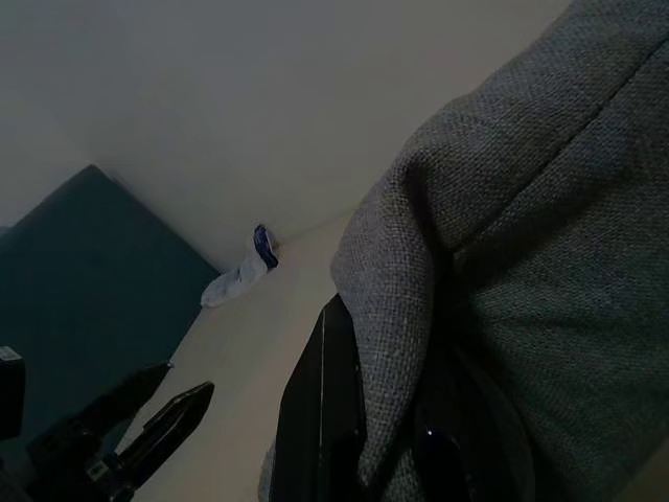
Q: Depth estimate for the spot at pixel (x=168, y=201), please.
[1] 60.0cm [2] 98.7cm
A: 2
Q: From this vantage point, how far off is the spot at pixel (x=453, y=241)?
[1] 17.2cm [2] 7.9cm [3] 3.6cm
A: 2
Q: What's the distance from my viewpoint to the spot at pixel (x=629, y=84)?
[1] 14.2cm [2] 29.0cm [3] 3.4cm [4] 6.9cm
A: 4
